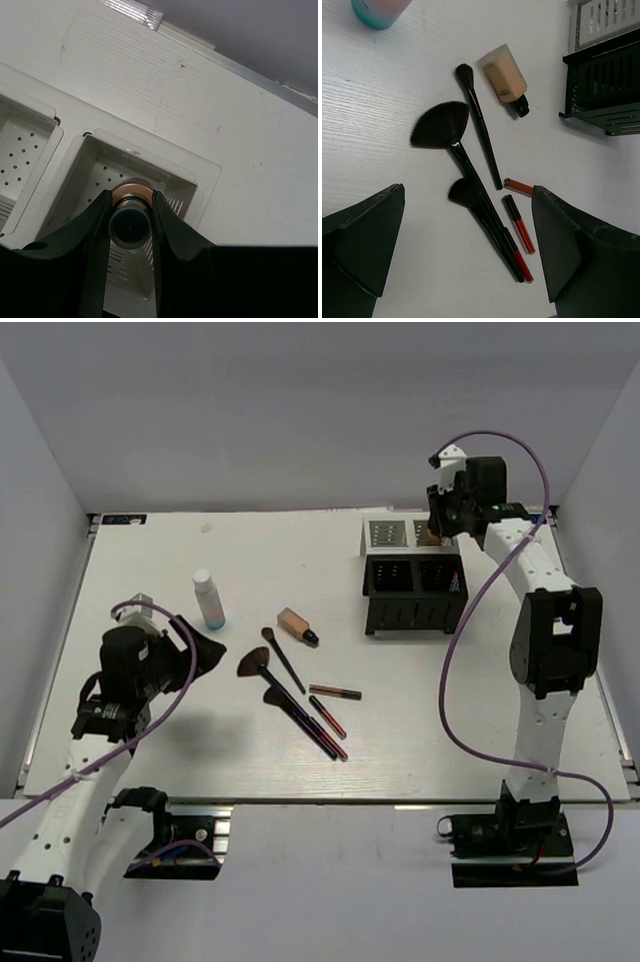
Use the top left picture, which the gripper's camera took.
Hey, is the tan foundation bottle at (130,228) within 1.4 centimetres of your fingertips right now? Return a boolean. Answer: false
